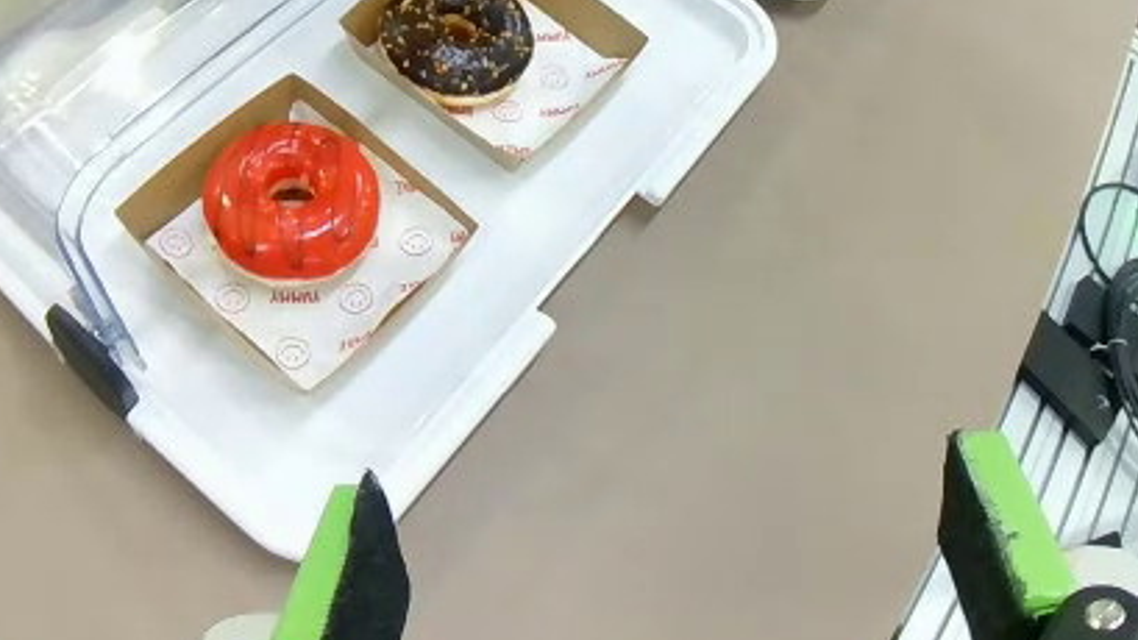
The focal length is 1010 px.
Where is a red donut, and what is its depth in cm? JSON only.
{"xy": [290, 198], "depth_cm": 51.3}
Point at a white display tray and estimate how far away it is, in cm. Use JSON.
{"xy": [260, 446], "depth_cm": 45.9}
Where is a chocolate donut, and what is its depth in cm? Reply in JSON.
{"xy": [457, 37], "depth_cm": 59.3}
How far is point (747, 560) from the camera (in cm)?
49.7
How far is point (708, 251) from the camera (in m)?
0.588
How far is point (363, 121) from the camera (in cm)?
56.1
